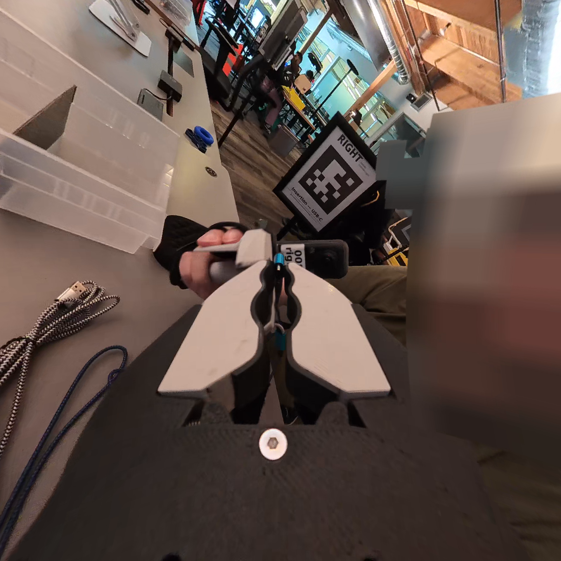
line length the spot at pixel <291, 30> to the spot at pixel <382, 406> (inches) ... 79
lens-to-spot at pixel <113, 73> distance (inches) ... 24
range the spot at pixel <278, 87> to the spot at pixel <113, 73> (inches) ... 159
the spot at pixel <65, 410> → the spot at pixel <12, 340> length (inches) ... 3
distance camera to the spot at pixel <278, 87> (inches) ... 148
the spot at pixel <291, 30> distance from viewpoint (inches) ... 54
